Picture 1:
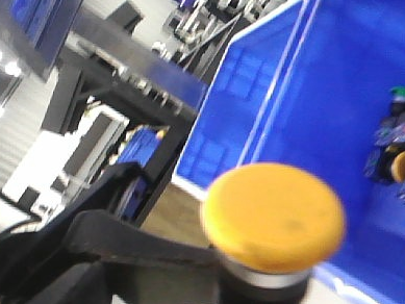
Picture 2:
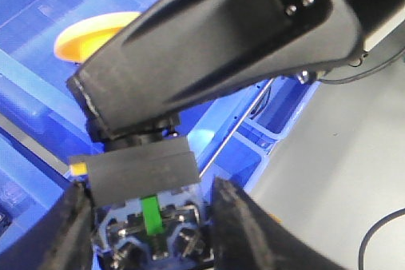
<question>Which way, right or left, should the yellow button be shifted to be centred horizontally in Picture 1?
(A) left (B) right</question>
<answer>A</answer>
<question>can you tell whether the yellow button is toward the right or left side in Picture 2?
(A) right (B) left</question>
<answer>B</answer>
